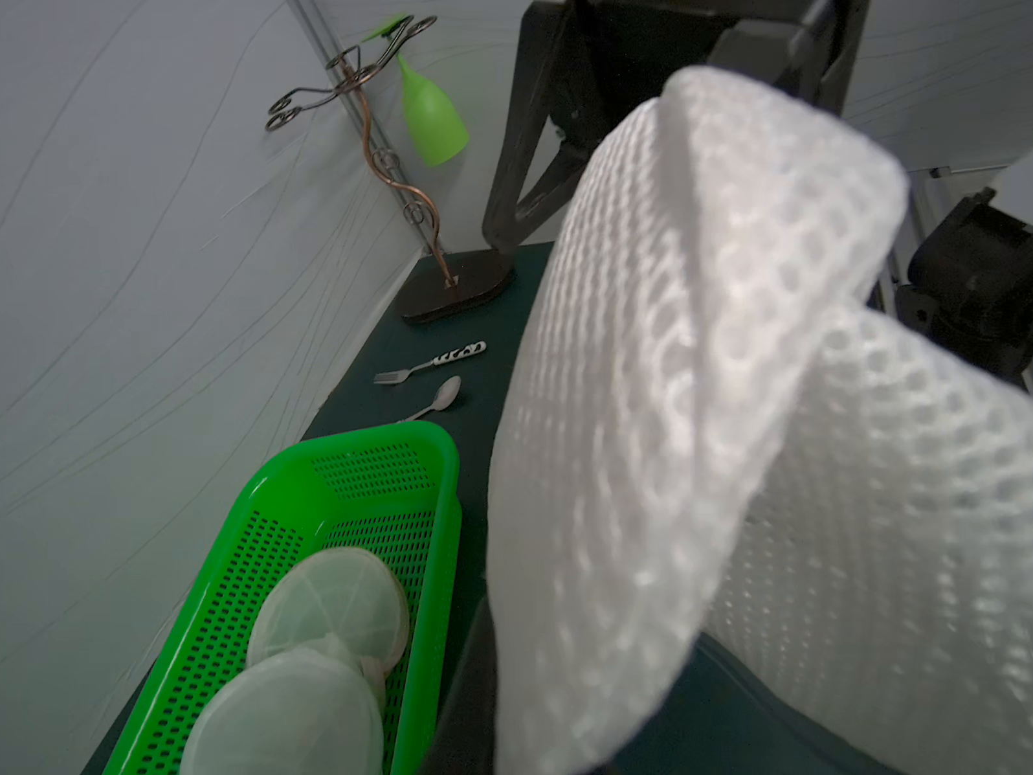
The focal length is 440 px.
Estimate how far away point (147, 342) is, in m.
0.50
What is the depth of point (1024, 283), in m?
0.29
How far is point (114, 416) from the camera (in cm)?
47.3
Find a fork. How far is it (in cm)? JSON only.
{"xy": [397, 376], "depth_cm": 66.1}
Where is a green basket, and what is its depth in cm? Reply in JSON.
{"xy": [362, 489], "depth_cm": 50.4}
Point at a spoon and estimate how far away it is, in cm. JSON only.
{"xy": [448, 390], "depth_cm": 58.3}
